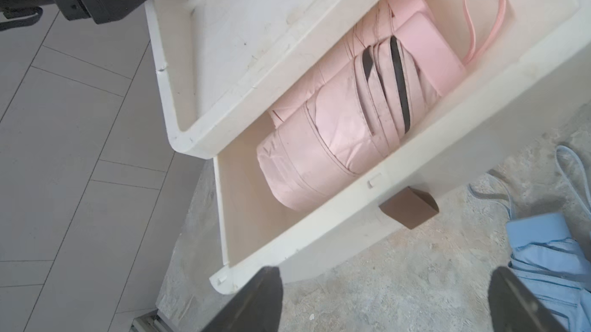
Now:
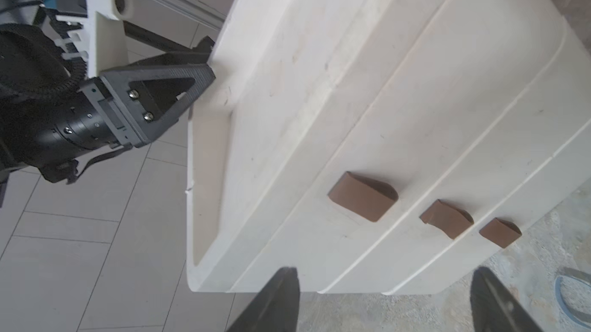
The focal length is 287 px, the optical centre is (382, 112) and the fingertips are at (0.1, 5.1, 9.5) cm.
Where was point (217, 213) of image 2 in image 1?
[194, 94]
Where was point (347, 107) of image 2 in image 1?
out of view
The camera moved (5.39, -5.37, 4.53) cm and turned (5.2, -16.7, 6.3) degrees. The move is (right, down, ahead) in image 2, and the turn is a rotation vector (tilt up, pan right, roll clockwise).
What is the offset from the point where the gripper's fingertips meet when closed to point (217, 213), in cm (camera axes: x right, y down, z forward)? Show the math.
Match in image 1: (194, 94)
Lens distortion: small
With the camera's turn undone = (194, 94) rotated by (-5.2, 16.7, -6.3) degrees = (297, 135)
Shift in x = 297 - 217 = 80 px
Pixels from centre = 297 - 382 = -85 px
Depth = (focal length · move right - pixels from centre · move ahead) / shift = (287 · 5.39 - (-85) · 4.53) / 80 = (1546.93 - (-385.05)) / 80 = 1931.98 / 80 = 24.1 cm
Right of the camera ≈ -13.8 cm
Down from the camera ≈ 7.8 cm
From the fingertips = (right, down, depth) - fingertips = (-13.8, 7.8, 24.1) - (0.1, 5.1, 9.5) = (-13.9, 2.7, 14.6) cm
Is that point where the fingertips would close? no
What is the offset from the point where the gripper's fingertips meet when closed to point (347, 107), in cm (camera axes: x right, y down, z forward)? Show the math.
Match in image 1: out of view, so can't triangulate
Estimated depth ≈ 12.6 cm
Right of the camera = (x - centre x) · depth / focal length = (347 - 382) · 12.6 / 287 = -1.5 cm
Down from the camera = (y - centre y) · depth / focal length = (107 - 112) · 12.6 / 287 = -0.2 cm
From the fingertips = (right, down, depth) - fingertips = (-1.5, -0.2, 12.6) - (0.1, 5.1, 9.5) = (-1.6, -5.3, 3.1) cm
Is that point where the fingertips would close? no
